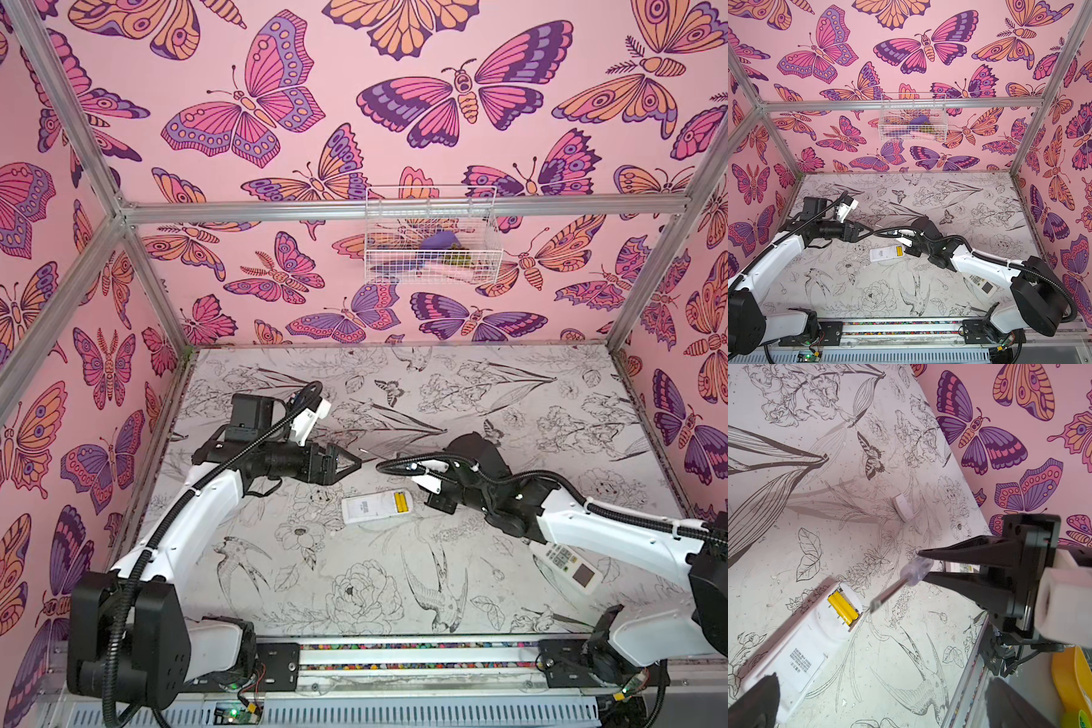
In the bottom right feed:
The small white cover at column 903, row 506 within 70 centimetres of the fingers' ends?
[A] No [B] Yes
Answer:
B
